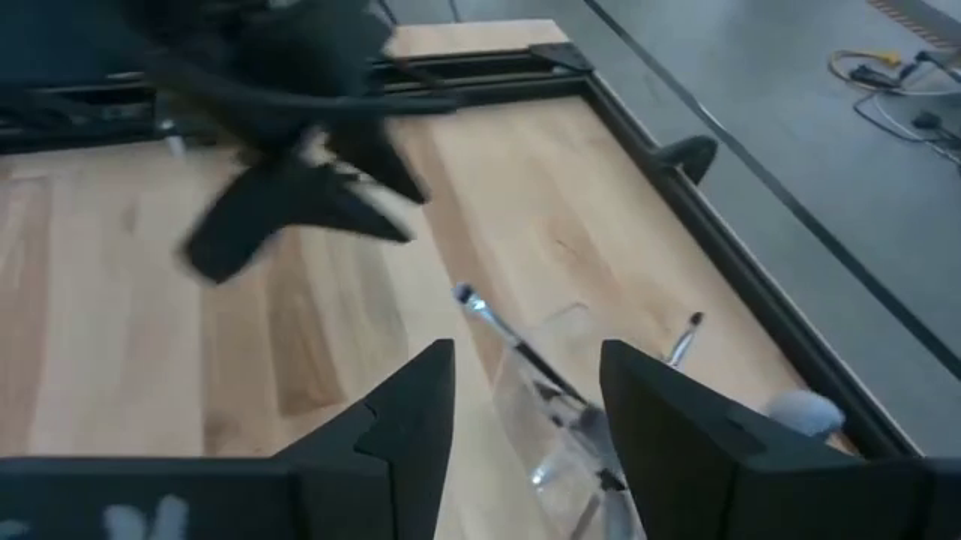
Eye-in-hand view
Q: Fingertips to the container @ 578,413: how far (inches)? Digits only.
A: 5.2
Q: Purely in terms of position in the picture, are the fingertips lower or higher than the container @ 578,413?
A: higher
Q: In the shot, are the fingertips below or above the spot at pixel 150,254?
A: below
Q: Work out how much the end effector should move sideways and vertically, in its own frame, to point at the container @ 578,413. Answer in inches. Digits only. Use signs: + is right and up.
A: [1.4, -3.4]
